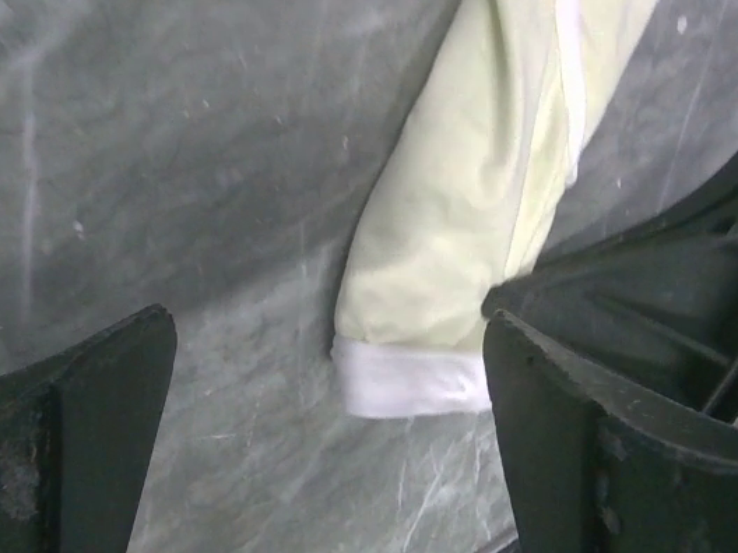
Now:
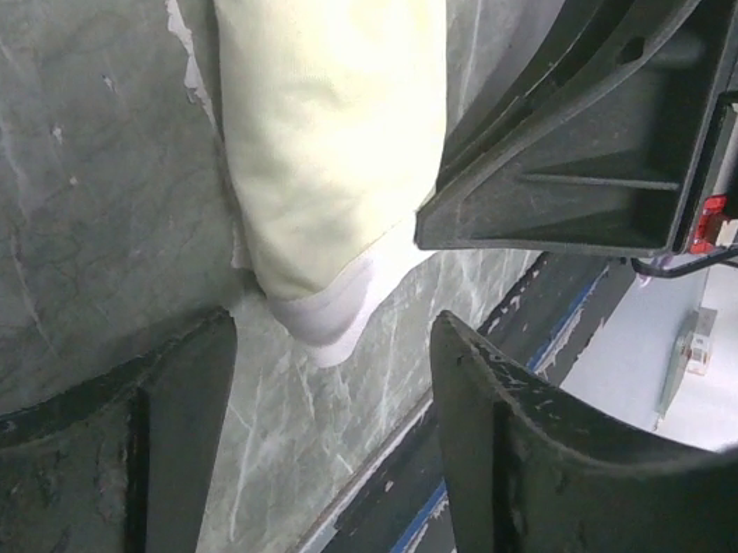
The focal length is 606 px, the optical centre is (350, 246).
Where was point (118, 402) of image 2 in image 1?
on the gripper
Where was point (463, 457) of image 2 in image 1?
on the gripper
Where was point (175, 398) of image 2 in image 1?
on the gripper
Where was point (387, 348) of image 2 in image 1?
hidden
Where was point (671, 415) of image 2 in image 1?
out of view
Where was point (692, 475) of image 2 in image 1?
on the gripper
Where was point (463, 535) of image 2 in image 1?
on the gripper
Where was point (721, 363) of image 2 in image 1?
out of view
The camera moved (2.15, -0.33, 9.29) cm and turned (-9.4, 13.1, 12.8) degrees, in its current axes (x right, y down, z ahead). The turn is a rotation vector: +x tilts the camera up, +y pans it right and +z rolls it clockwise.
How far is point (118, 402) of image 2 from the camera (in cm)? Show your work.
Match in image 1: it moves with the camera, so can't triangulate
Depth by eye ≈ 8.6 cm
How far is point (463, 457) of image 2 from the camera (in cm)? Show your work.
Match in image 1: it moves with the camera, so can't triangulate
Depth by eye ≈ 10.2 cm
